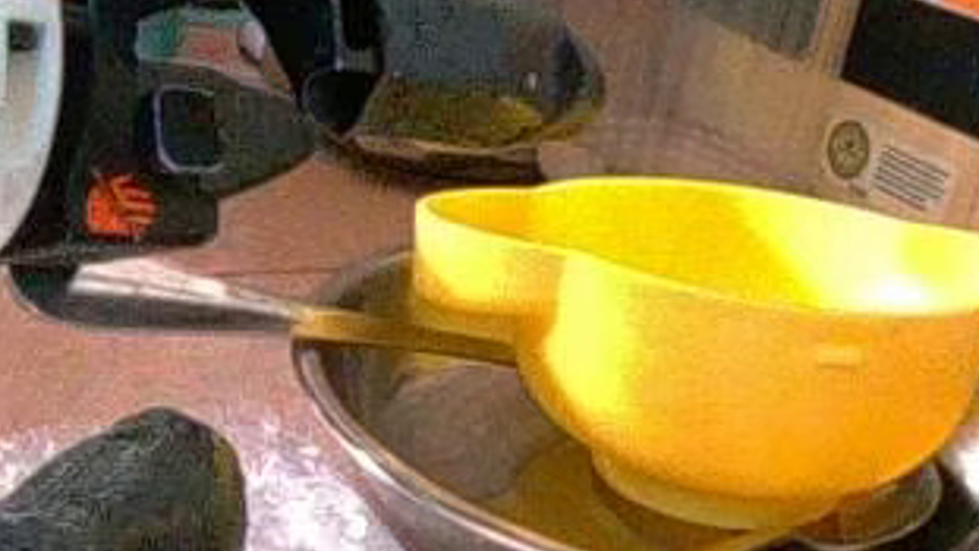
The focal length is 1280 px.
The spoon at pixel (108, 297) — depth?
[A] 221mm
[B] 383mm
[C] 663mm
A
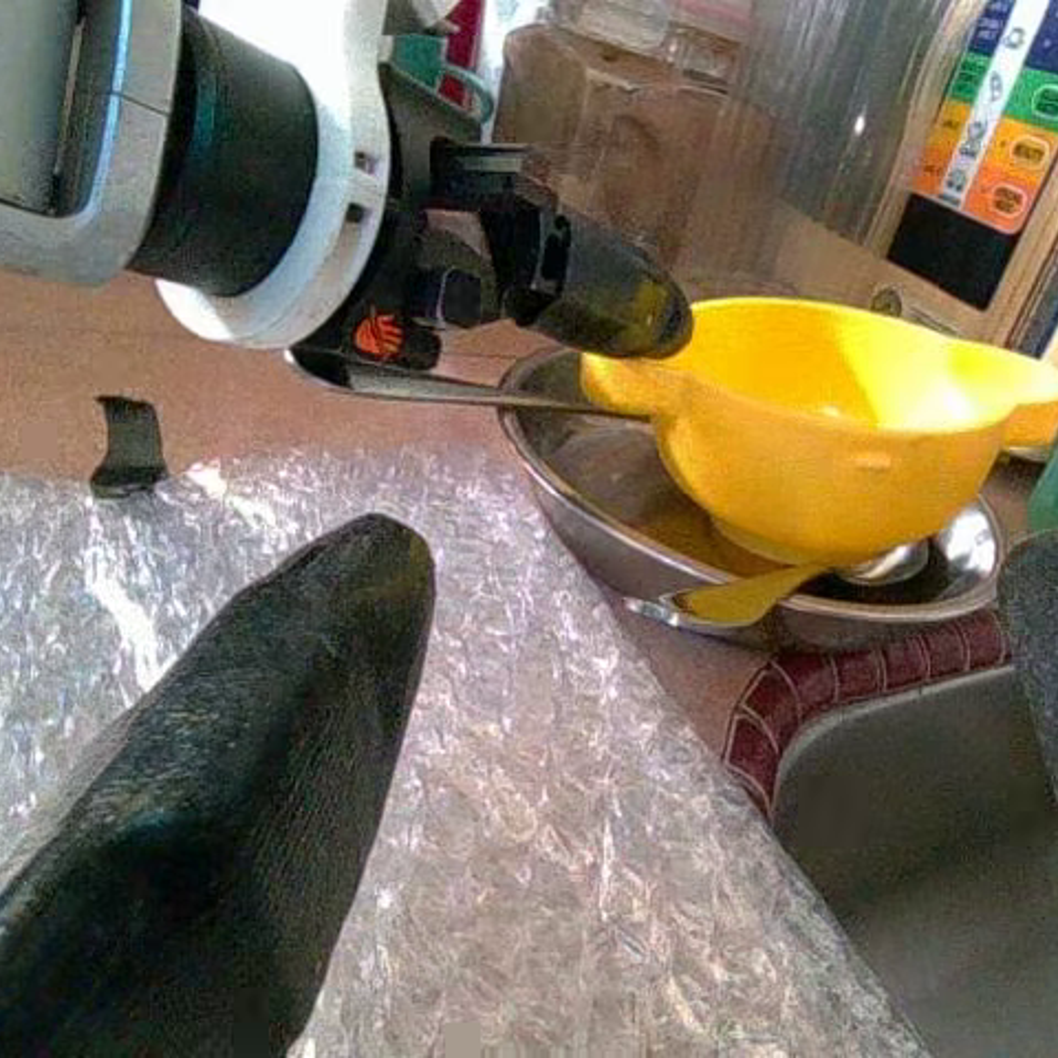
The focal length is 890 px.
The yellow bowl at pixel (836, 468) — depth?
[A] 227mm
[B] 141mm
A
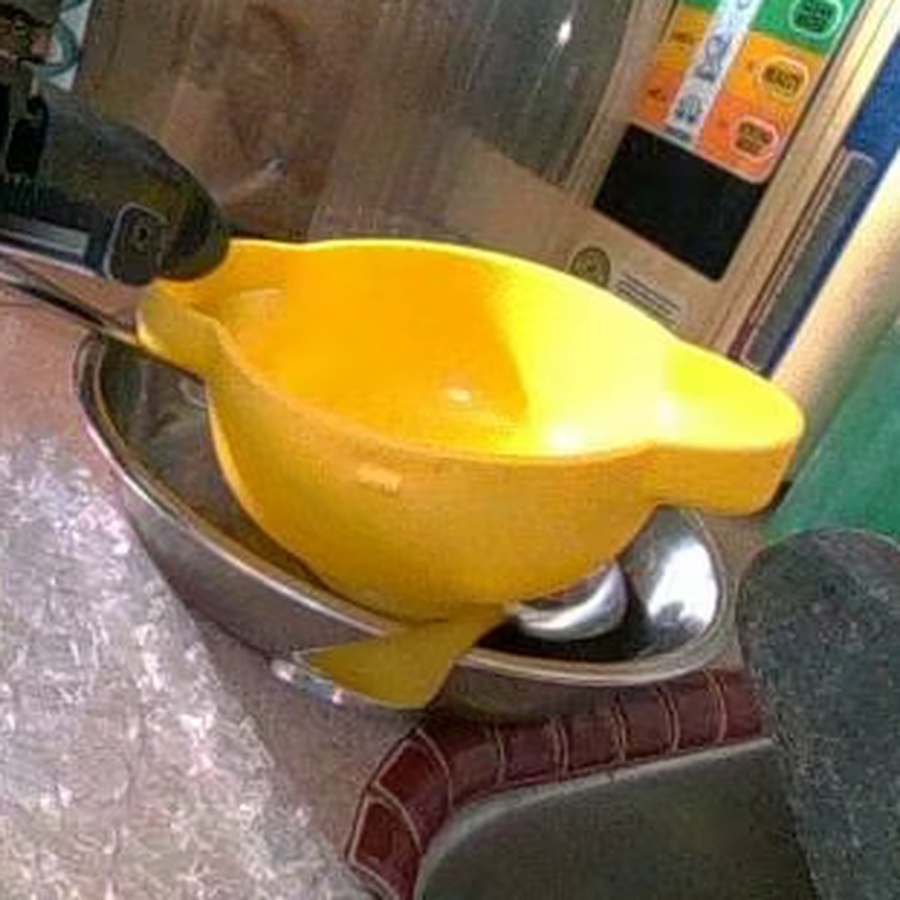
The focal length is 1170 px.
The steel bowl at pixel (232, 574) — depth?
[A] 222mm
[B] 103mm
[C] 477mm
A
